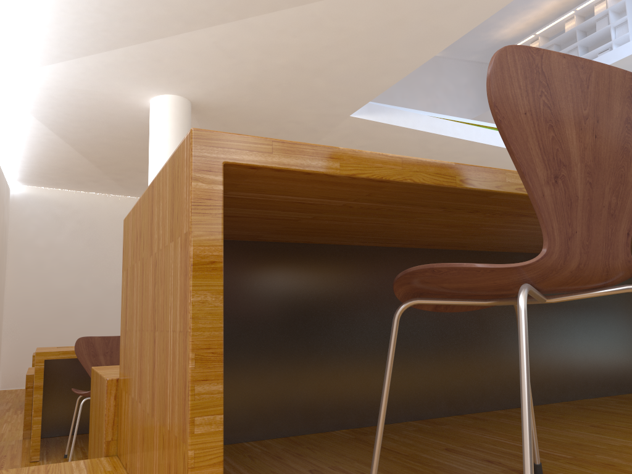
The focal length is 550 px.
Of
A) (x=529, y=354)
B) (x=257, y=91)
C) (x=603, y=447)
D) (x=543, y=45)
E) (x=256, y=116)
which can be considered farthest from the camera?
(x=543, y=45)

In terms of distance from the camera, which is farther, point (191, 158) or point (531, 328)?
point (531, 328)

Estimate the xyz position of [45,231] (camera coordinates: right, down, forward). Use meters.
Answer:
(-4.43, -0.10, 8.97)

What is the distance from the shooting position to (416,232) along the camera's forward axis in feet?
5.00

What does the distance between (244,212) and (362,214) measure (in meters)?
0.26

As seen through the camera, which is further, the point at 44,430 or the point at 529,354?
the point at 44,430

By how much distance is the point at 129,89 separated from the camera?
551 cm

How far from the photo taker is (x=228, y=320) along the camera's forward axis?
5.00 feet

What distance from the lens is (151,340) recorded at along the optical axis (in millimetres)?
1012

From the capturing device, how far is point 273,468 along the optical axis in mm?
1216

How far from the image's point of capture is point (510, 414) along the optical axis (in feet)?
5.95

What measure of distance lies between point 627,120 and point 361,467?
2.84 ft

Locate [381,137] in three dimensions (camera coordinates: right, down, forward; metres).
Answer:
(0.85, -1.30, 7.13)

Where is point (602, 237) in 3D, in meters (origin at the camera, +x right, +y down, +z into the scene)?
(0.43, 0.00, 0.82)

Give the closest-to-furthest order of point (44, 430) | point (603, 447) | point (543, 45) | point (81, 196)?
point (603, 447) < point (44, 430) < point (81, 196) < point (543, 45)

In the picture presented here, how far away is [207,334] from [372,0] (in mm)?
4178

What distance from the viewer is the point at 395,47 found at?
16.7 ft

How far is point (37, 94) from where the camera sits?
5503 mm

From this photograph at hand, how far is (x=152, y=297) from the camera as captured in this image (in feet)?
3.37

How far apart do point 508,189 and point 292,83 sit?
4818 mm

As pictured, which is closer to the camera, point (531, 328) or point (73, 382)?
point (531, 328)

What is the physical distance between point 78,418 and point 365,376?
1942mm

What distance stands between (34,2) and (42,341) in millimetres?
6238
